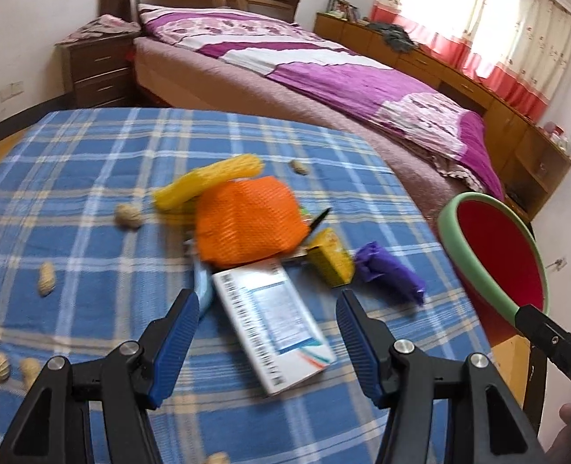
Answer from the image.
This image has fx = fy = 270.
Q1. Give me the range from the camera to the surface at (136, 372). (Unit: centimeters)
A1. 6.2

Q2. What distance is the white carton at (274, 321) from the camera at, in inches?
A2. 6.5

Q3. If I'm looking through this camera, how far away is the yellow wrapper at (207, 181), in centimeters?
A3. 18.1

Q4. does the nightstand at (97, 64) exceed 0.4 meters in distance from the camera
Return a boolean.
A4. True

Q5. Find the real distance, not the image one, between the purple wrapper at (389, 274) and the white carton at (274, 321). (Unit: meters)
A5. 0.107

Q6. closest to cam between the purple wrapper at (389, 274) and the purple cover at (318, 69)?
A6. purple wrapper

